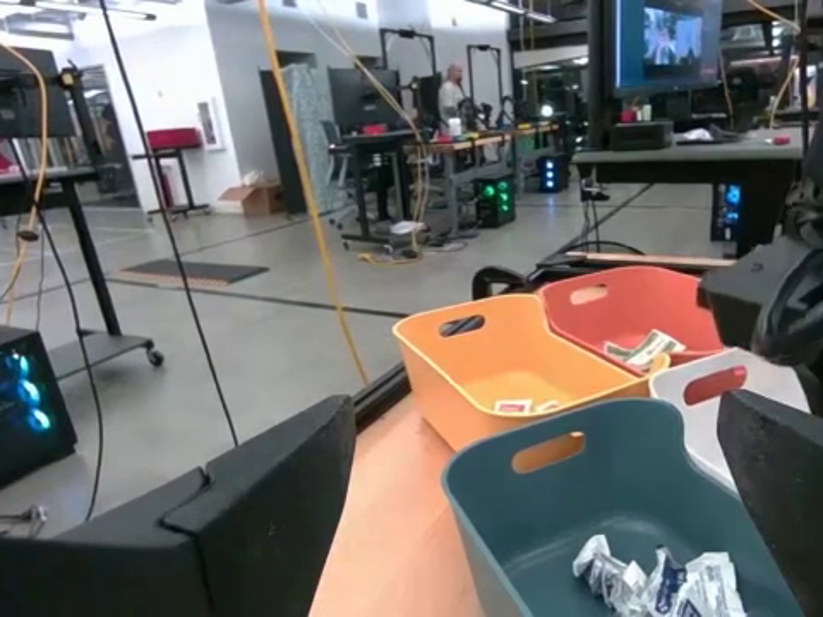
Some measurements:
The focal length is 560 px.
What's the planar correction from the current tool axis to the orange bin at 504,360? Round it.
right 1 centimeter / down 17 centimeters
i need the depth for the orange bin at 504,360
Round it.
53 centimeters
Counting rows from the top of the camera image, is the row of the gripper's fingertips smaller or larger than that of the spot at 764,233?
larger
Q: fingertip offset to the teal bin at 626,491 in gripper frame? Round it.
right 8 centimeters / down 16 centimeters / forward 18 centimeters
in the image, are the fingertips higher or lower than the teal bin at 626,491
higher
